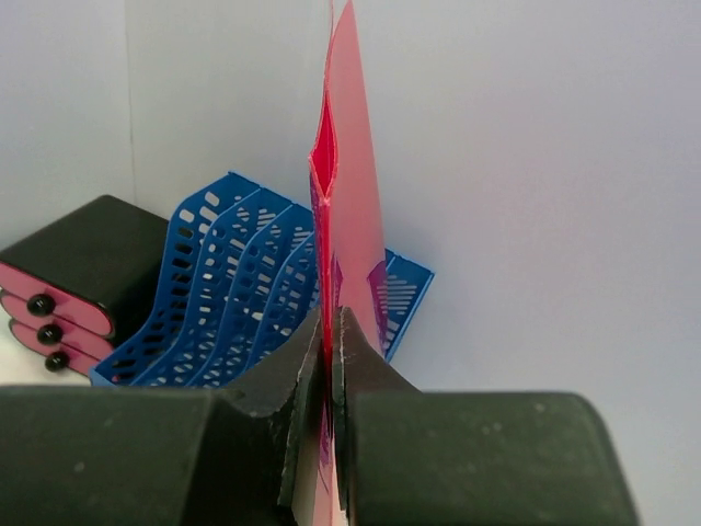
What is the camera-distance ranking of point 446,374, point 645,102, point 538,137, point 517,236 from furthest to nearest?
point 446,374
point 517,236
point 538,137
point 645,102

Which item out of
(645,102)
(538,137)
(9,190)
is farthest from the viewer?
(9,190)

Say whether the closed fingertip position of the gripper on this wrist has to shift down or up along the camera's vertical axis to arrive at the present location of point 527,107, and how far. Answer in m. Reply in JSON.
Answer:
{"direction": "up", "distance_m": 0.182}

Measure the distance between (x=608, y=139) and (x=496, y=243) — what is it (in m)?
0.156

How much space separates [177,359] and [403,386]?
57.3cm

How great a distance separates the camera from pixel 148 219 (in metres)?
0.666

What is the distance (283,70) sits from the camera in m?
0.590

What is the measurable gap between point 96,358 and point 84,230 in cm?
18.4

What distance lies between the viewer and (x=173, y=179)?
2.737 ft

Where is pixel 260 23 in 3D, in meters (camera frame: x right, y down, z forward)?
(-0.124, -0.336, 0.581)

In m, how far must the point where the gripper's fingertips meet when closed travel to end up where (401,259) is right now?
0.407

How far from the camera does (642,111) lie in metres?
0.384

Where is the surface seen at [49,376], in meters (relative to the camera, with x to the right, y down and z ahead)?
(-0.444, 0.158, 0.625)

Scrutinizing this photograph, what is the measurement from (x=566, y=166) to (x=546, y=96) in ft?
0.236

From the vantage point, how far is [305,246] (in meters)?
0.523

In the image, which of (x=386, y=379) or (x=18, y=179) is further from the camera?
(x=18, y=179)

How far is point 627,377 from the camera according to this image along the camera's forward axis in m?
0.468

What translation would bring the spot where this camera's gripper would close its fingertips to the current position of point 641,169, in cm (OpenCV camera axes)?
(28.0, -11.1, 25.1)

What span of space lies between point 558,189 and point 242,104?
468 mm

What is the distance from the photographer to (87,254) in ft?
1.899

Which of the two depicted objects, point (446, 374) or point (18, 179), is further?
point (18, 179)

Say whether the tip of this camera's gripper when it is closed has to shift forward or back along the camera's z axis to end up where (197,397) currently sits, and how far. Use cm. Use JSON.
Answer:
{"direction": "back", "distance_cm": 11.6}

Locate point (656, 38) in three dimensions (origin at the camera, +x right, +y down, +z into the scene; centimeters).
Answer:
(26.0, -19.6, 36.1)

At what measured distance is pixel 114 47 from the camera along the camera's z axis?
729 millimetres

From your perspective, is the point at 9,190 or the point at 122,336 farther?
the point at 9,190

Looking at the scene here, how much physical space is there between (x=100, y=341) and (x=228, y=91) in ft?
1.342

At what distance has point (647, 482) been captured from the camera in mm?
498
